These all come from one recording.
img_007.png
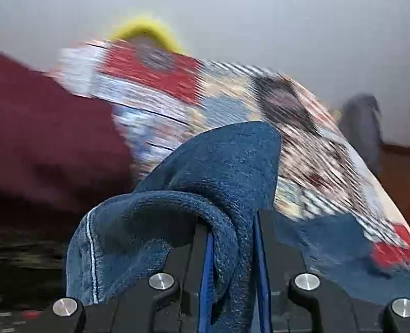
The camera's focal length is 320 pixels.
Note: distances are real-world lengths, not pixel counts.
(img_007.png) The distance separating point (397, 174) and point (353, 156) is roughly 4.2 ft.
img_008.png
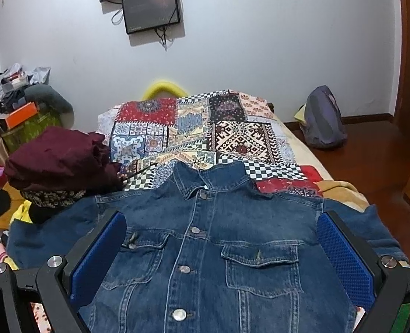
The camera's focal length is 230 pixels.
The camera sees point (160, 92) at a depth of 5.4 ft.
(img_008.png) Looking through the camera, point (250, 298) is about 0.8 ft away.
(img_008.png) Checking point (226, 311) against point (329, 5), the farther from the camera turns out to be point (329, 5).
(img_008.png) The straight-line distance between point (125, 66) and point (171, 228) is 5.0 ft.
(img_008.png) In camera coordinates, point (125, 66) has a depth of 5.0 ft.
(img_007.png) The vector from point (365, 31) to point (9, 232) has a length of 5.7 ft.
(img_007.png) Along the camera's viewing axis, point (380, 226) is 1.9 ft out.
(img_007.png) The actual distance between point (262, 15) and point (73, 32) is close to 3.0 ft.
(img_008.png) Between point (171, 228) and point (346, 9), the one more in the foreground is point (171, 228).
